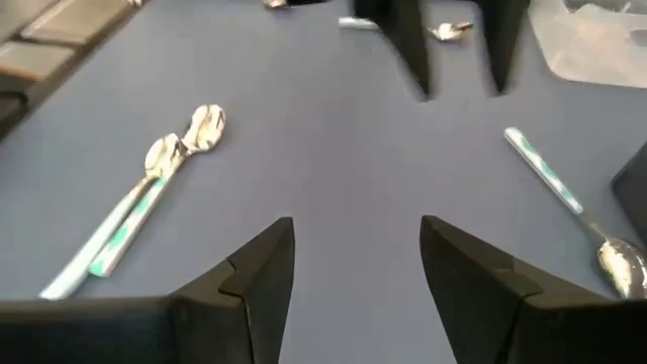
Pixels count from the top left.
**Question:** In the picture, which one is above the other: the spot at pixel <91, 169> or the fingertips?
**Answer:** The spot at pixel <91, 169> appears above the fingertips in the picture.

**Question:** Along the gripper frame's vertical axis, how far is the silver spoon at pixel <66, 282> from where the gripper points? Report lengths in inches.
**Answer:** Move 3.7 in down.

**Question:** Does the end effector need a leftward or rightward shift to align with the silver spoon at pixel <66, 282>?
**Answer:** My answer: left.

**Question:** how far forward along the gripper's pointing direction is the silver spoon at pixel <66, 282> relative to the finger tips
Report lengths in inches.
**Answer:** Looks like 3.9 in.

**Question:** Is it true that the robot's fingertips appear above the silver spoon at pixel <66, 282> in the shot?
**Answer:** Yes.

